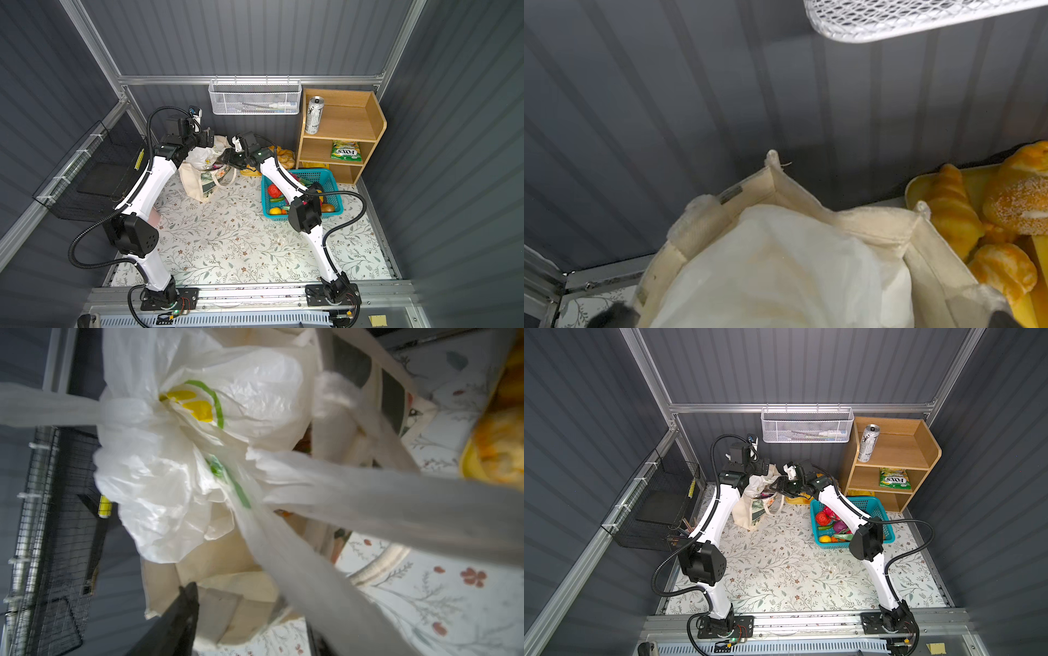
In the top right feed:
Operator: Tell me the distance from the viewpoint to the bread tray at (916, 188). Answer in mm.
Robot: 480
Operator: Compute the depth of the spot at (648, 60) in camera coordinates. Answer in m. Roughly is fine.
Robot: 0.31
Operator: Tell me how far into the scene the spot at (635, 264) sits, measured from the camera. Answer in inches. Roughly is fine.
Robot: 21
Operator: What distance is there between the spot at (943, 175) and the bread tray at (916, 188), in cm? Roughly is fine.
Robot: 4
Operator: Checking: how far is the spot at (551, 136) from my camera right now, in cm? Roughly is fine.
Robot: 36
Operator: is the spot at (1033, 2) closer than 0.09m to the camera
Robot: no
